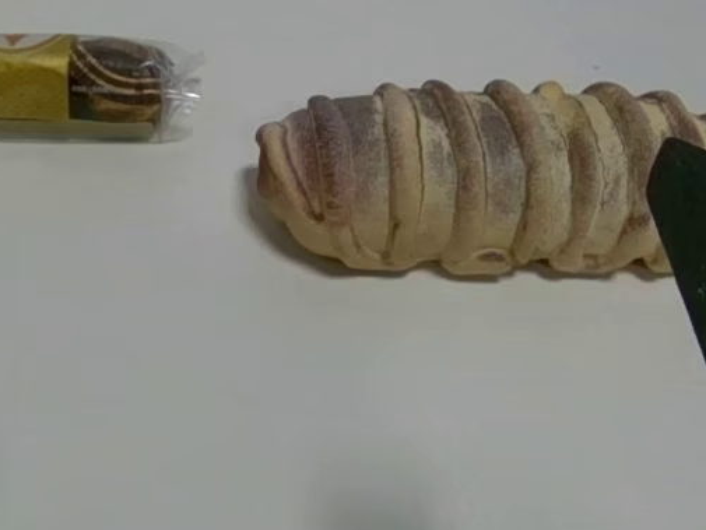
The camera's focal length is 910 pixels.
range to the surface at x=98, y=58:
327mm
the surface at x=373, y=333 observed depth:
282mm
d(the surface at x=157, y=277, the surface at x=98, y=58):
94mm
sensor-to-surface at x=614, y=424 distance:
264mm
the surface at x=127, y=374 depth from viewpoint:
260mm
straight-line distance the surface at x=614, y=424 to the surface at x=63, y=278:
170mm
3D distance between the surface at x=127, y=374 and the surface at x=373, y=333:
75mm
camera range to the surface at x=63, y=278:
286mm
